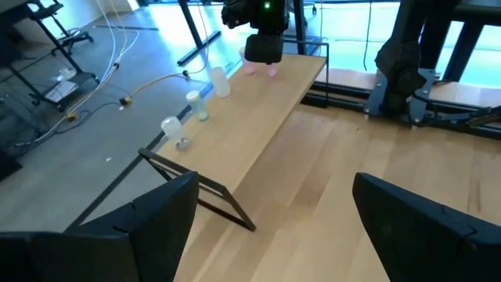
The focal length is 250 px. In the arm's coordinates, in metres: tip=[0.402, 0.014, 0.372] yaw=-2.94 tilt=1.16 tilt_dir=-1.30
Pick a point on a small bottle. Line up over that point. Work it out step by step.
Small bottle: at (193, 98)
Spot straight below the gripper: below the image
Gap right in the image ≈ -0.153 m
Gap up in the image ≈ 0.344 m
Image right, in the arm's axes = (cos(yaw), sin(yaw)) = (cos(-2.94), sin(-2.94)) = (-0.980, -0.200)
Image up, in the arm's axes = (-sin(yaw), cos(yaw)) = (0.200, -0.980)
Move = gap right × image right + gap up × image up = -0.153 × (-0.980, -0.200) + 0.344 × (0.200, -0.980) = (0.219, -0.307) m
New position = tip + move = (0.402, 0.014) + (0.219, -0.307) = (0.621, -0.293) m
Distance to move = √(0.219² + (-0.307)²) = 0.377 m
Lined up before the move (within 0.02 m)? 0.377 ≥ 0.02, so no
